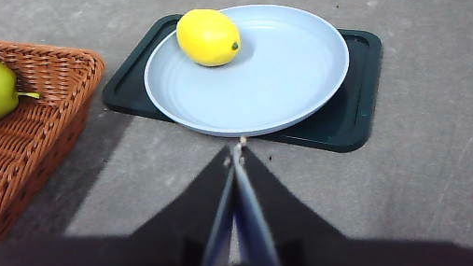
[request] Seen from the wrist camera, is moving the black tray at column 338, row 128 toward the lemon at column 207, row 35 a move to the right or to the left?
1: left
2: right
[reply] 1: left
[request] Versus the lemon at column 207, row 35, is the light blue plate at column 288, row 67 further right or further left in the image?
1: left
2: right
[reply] 2: right
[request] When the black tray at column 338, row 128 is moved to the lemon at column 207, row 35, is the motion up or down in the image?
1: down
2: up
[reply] 2: up
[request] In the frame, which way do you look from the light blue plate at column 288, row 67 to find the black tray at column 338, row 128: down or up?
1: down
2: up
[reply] 1: down
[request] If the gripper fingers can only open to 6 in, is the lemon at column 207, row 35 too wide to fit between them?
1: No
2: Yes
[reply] 1: No
